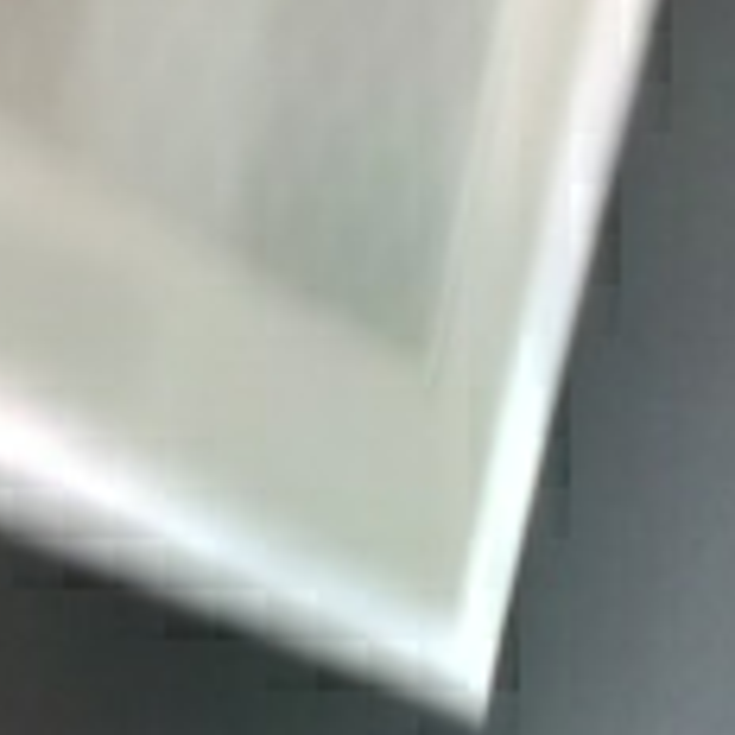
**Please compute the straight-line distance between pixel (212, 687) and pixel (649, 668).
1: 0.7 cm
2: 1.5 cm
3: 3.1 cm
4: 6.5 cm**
4: 6.5 cm

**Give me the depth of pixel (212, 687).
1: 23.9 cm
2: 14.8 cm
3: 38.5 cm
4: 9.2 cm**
2: 14.8 cm

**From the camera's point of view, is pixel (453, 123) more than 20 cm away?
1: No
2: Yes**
1: No

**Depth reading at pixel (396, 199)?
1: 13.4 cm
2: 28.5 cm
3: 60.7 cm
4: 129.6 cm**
1: 13.4 cm

